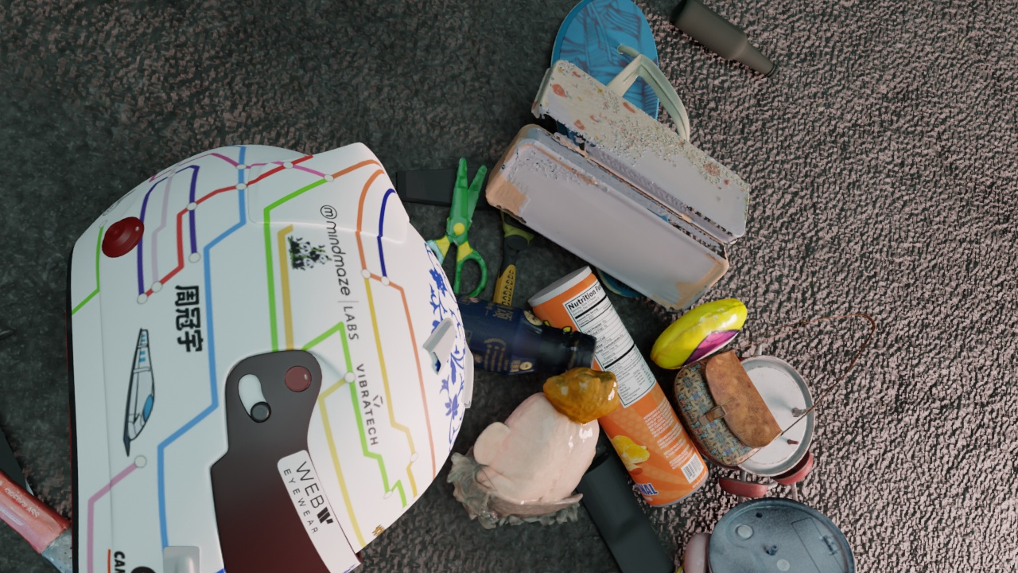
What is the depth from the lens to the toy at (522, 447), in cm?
58.4
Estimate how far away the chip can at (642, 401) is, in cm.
64.3
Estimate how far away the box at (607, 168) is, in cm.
63.6
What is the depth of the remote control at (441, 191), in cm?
64.7
